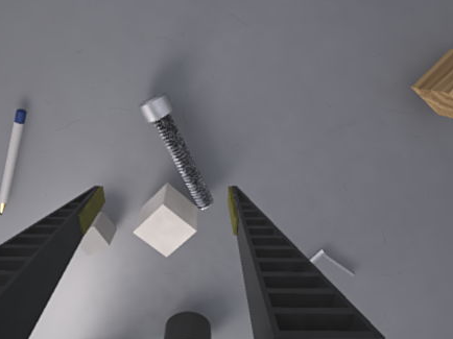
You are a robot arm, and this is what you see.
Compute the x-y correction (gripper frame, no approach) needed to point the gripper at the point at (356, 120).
Correction is 150 millimeters to the right and 22 millimeters up.
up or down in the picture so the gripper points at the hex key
Down, in the image.
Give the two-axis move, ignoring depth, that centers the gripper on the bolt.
About 1 millimeter to the right and 6 millimeters up.
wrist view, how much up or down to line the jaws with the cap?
The cap is 196 millimeters down.
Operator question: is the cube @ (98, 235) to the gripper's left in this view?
Yes.
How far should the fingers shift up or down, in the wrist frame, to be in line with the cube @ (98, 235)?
Nudge it 73 millimeters down.
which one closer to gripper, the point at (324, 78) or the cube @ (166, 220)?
The answer is the cube @ (166, 220).
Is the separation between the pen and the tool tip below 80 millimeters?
No.
